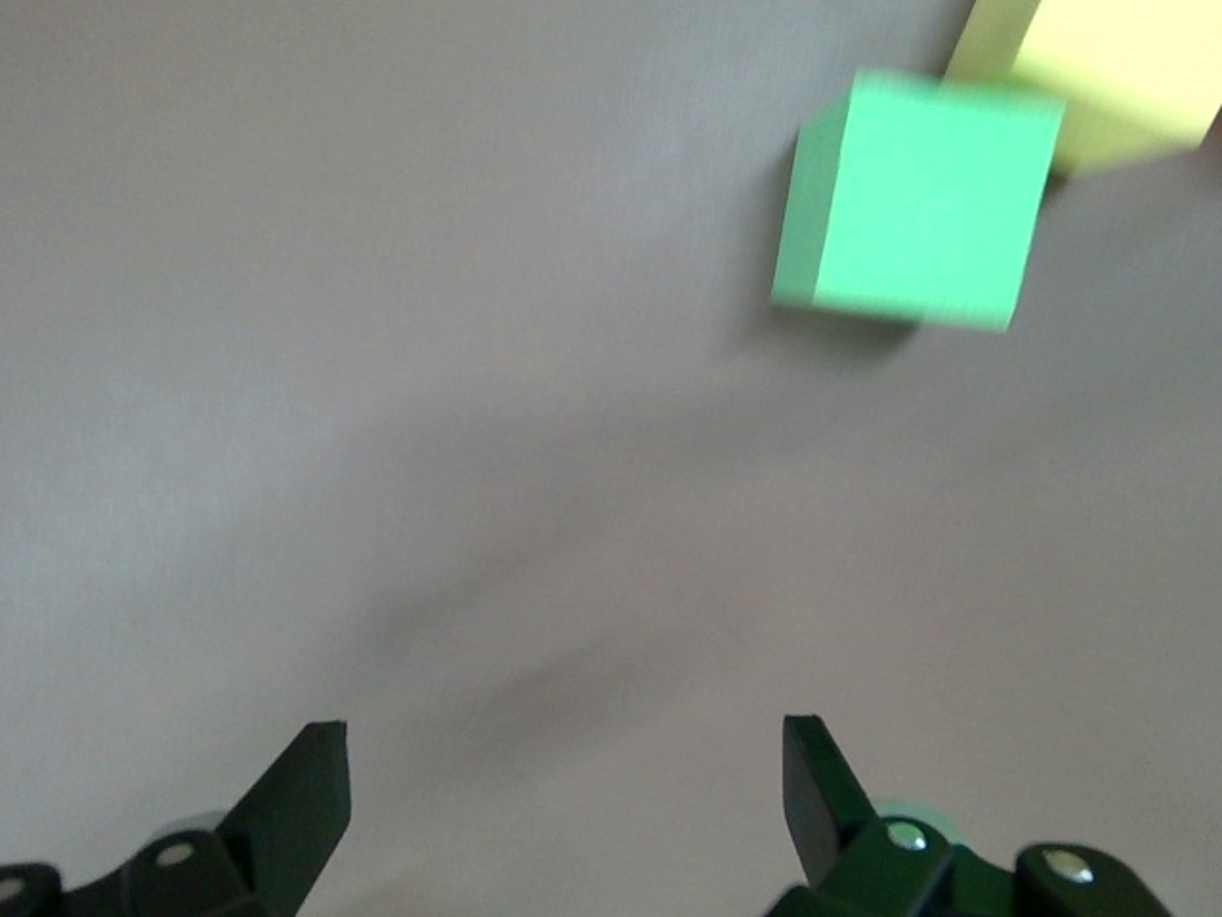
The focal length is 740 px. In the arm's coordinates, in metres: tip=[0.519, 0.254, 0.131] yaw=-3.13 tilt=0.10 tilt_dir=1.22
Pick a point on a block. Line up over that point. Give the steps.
Block: pixel (919, 180)
Spot straight below the gripper: (596, 540)
Offset right in the picture ≈ 0.098 m
Offset up in the picture ≈ 0.128 m
Picture right, in the arm's axes = (cos(yaw), sin(yaw)) = (cos(-3.13), sin(-3.13)) = (-1.000, -0.012)
Picture up, in the arm's axes = (-sin(yaw), cos(yaw)) = (0.012, -1.000)
Move = offset right · picture right + offset up · picture up = 0.098 · (-1.000, -0.012) + 0.128 · (0.012, -1.000) = (-0.096, -0.129) m
Goal = tip + move = (0.519, 0.254) + (-0.096, -0.129) = (0.423, 0.125) m
Distance to move = √((-0.096)² + (-0.129)²) = 0.161 m
Lined up already (within 0.02 m)? 0.161 ≥ 0.02, so no
